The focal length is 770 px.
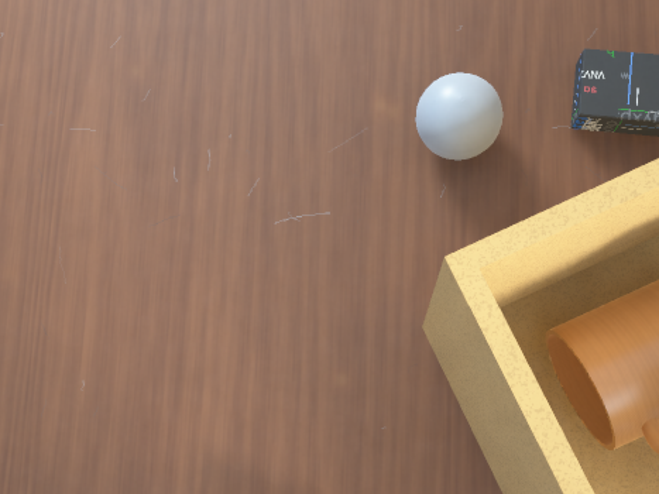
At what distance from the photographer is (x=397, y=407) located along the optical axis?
1.667ft

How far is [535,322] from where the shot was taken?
20.12 inches

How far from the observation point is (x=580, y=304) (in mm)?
511

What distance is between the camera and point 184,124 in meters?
0.566

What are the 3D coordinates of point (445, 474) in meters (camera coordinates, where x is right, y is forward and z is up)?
(0.074, 0.496, -0.147)

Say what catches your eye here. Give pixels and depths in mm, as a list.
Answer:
- mug (654, 357): 425 mm
- ball (459, 116): 493 mm

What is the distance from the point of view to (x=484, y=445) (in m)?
0.468

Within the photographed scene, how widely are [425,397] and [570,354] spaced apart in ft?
0.316

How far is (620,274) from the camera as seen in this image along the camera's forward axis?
51.4 cm

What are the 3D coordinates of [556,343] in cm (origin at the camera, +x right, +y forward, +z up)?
(14.3, 48.9, -6.1)

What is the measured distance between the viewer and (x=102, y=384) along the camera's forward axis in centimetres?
52.7

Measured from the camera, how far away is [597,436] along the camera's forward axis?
472 millimetres
